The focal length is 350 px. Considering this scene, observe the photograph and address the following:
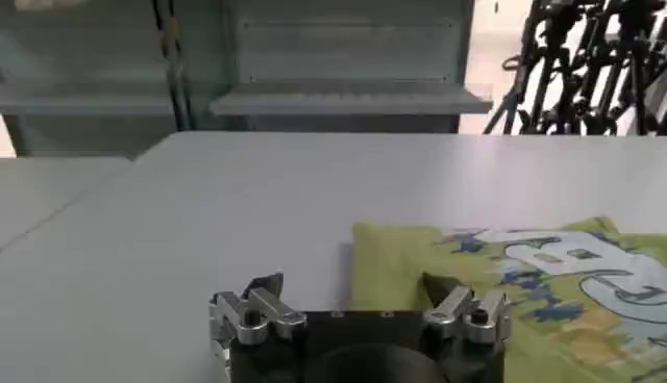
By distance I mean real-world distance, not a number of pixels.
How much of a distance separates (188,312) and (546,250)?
29.3cm

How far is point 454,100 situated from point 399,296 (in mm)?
1009

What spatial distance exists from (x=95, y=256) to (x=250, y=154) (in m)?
0.261

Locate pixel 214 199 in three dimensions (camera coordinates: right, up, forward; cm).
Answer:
(-13.8, -0.4, 39.3)

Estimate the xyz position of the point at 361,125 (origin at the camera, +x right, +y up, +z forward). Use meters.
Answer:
(0.110, 0.292, 1.429)

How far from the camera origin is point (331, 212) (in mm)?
366

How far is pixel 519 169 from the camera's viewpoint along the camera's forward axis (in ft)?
1.538

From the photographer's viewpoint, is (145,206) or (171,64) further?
(171,64)

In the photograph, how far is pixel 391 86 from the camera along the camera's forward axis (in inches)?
50.53

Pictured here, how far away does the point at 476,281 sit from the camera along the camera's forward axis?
262 millimetres

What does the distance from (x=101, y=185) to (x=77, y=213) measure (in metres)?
0.070

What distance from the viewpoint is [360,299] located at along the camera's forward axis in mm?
241

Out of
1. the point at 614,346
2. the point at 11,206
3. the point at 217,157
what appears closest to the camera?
the point at 614,346

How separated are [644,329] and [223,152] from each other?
50.1 centimetres

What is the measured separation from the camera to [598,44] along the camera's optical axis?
1128 mm

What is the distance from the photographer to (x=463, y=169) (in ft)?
1.538

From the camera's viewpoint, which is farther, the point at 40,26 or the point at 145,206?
the point at 40,26

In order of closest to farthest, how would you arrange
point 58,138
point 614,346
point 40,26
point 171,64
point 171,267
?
point 614,346 → point 171,267 → point 171,64 → point 40,26 → point 58,138

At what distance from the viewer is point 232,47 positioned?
1325mm

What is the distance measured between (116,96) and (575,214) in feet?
4.375

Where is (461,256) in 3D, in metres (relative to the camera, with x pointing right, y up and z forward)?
(0.106, -0.051, 0.287)

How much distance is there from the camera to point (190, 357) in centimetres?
21.1

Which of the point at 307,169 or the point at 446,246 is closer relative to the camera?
the point at 446,246
